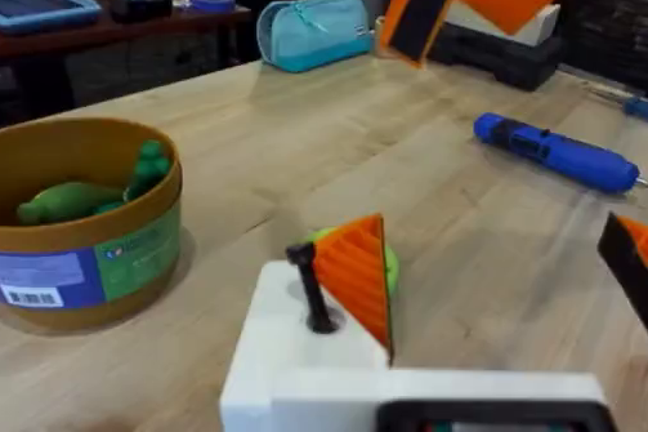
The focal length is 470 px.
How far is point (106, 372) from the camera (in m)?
0.297
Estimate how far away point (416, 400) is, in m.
0.098
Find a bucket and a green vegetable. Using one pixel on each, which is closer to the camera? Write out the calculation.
Bucket: pixel (76, 246), depth: about 27.1 cm
Green vegetable: pixel (88, 199), depth: about 34.2 cm
Depths: 27.1 < 34.2
Closer to the camera: bucket
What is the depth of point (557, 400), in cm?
9.6
